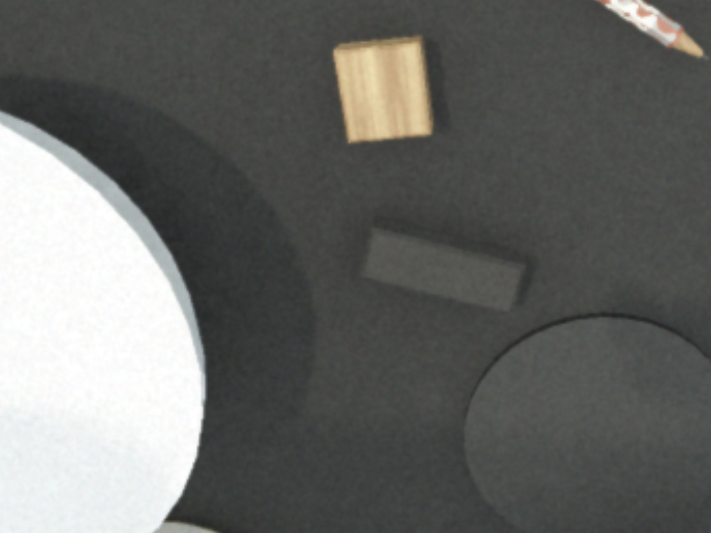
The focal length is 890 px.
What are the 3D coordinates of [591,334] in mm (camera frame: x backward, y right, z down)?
(-307, 84, 24)

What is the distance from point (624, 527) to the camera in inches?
13.27

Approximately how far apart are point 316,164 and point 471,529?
0.521 feet

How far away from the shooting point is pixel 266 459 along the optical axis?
0.35 m

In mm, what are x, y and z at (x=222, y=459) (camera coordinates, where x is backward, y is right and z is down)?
(-353, -49, 74)

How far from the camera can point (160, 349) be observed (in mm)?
318

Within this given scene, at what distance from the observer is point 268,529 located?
36.4 cm

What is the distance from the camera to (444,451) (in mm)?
339

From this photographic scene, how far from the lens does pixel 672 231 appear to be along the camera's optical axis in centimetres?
29.2

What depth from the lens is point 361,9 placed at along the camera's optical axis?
279 millimetres

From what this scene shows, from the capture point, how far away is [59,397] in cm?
34.4
